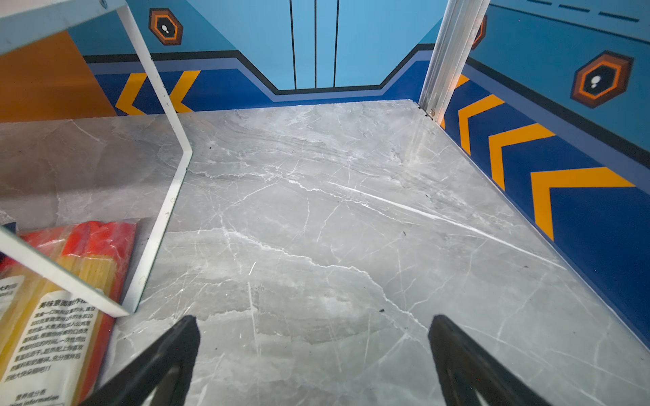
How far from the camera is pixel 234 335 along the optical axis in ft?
0.543

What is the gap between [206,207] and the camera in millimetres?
249

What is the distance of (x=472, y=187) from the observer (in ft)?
0.889

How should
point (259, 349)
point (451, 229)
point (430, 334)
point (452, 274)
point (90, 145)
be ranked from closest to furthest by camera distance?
point (430, 334) → point (259, 349) → point (452, 274) → point (451, 229) → point (90, 145)

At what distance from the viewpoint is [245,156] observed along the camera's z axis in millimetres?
311

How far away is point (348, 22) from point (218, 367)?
17.44 inches

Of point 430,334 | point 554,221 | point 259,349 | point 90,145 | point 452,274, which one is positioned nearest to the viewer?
point 430,334

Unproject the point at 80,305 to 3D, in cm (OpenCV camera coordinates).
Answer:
(-16.4, 6.9, 15.7)

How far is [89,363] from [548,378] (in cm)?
29.8

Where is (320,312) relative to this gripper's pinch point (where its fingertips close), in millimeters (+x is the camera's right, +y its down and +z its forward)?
(1, 32, 81)

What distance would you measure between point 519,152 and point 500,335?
247 millimetres

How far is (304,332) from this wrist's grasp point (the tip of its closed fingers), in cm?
8.3

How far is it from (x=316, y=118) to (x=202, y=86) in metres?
0.207

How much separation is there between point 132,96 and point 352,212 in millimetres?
428

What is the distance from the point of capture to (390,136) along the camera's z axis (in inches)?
13.59

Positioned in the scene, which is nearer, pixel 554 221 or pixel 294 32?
pixel 554 221

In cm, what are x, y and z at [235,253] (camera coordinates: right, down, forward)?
(-7.6, 4.8, 21.0)

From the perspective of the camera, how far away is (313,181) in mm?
277

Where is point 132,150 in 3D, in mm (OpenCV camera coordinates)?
(-261, -63, 320)

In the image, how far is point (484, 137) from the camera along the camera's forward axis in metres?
0.356

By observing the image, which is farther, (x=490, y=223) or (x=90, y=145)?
(x=90, y=145)

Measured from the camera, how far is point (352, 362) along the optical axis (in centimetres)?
15.5

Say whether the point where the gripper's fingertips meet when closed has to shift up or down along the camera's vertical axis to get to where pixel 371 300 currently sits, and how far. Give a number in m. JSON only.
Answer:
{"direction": "down", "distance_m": 0.026}

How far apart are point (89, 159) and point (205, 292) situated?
27.4 cm

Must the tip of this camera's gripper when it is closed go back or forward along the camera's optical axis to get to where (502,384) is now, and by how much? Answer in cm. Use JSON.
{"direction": "back", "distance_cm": 3.2}

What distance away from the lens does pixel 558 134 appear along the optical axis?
26.0 cm

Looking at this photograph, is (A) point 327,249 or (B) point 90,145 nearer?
(A) point 327,249
